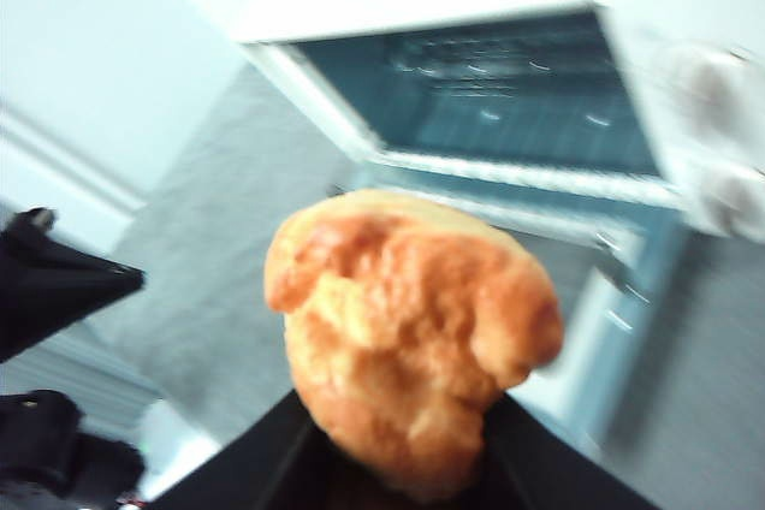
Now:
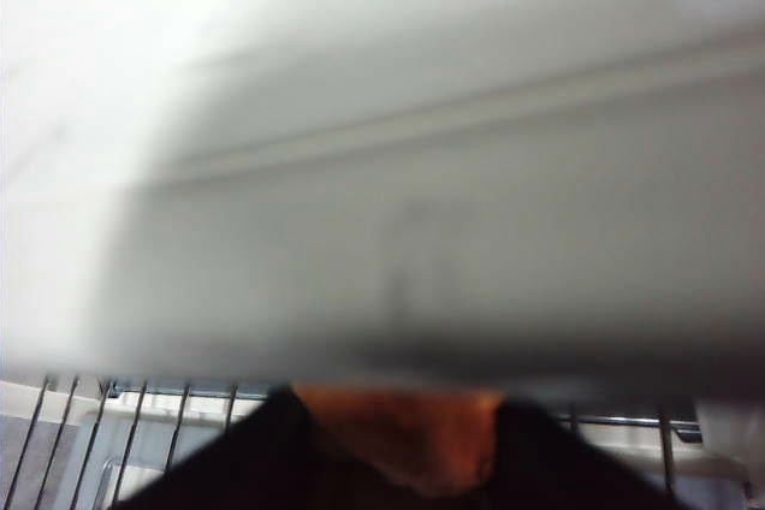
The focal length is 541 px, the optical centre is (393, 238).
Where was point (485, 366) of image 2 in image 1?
on the gripper
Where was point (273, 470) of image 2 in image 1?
on the gripper
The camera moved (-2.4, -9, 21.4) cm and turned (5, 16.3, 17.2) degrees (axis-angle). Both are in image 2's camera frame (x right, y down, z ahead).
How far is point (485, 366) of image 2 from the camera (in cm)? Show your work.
Match in image 1: it moves with the camera, so can't triangulate
Estimated depth ≈ 7.4 cm
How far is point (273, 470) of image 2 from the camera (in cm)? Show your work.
Match in image 1: it moves with the camera, so can't triangulate
Estimated depth ≈ 8.4 cm
